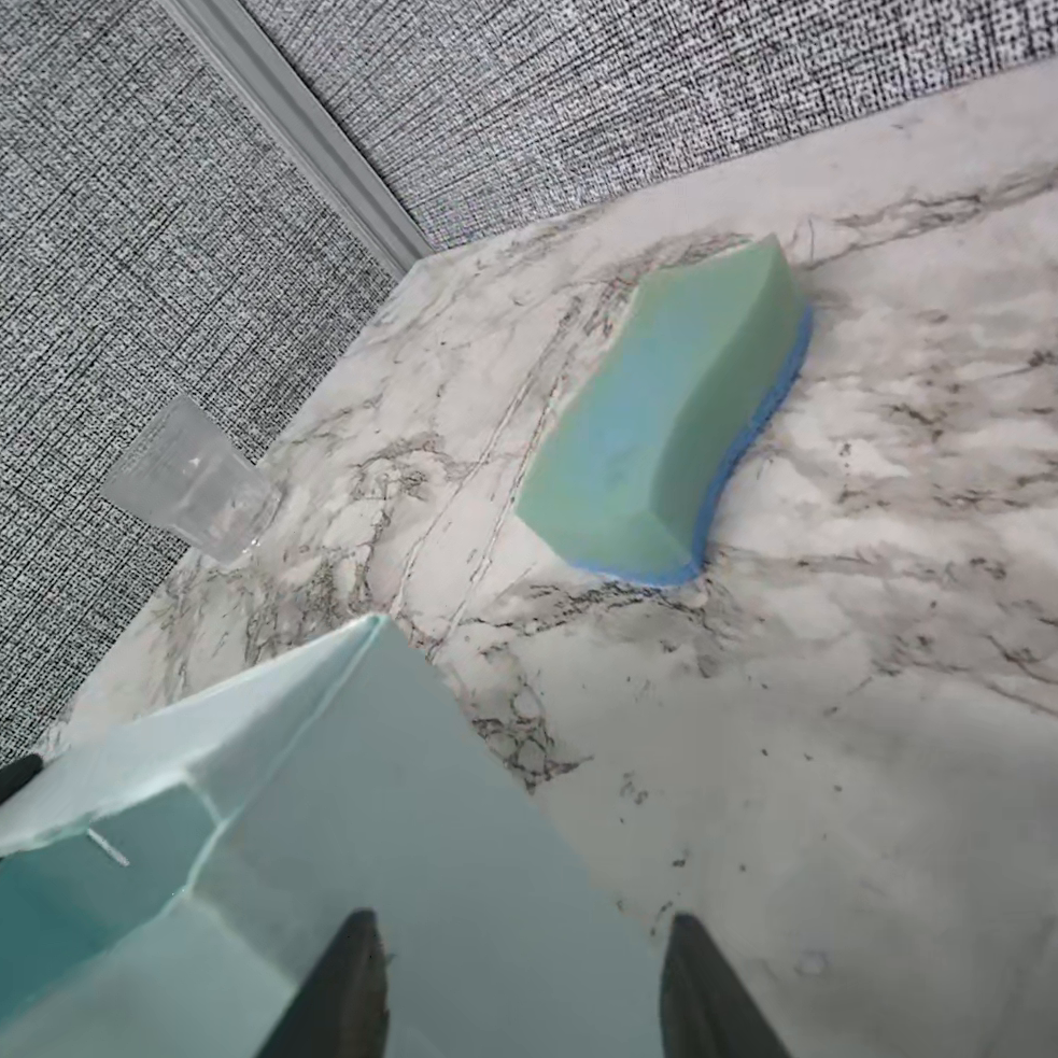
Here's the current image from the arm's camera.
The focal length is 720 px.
If an object at the centre and the blue underside were listed from right to left, would the blue underside be listed before or after the centre object?
Before.
To push the blue underside off the nearer of the photo's left and right edges, which side of it do I poke, left or right?
Left.
